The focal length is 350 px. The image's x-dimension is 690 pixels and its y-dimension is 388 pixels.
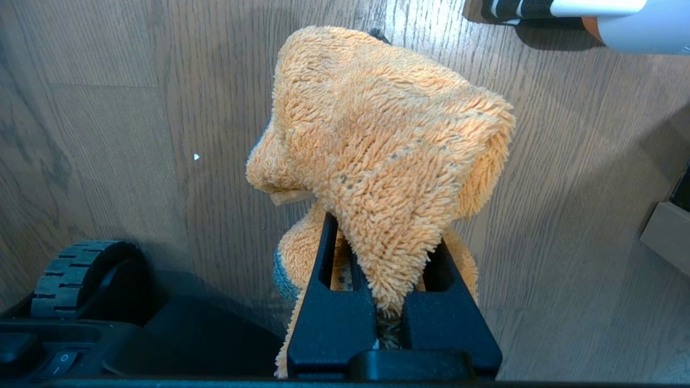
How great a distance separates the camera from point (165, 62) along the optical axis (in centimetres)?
38.4

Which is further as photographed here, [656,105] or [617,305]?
[617,305]

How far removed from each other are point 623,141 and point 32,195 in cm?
74.2

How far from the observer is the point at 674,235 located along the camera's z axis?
1.360ft

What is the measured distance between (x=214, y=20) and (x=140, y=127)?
0.515 ft

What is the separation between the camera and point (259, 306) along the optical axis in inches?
20.43

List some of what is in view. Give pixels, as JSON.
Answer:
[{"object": "fuzzy orange-yellow microfibre cloth", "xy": [378, 140]}]

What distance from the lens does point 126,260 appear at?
0.454 metres

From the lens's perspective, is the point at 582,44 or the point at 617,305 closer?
the point at 582,44

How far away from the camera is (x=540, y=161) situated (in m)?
0.415

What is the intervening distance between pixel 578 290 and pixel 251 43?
53.6cm

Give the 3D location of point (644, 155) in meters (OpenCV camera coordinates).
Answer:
(0.357, -0.048, 0.414)

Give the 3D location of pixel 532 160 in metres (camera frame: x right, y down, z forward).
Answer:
(0.223, -0.042, 0.415)

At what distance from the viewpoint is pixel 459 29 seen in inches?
14.14

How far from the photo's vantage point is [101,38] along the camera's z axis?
0.378 m

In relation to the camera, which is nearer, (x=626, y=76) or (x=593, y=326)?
(x=626, y=76)

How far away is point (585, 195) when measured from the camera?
1.422ft

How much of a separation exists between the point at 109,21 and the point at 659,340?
848 mm
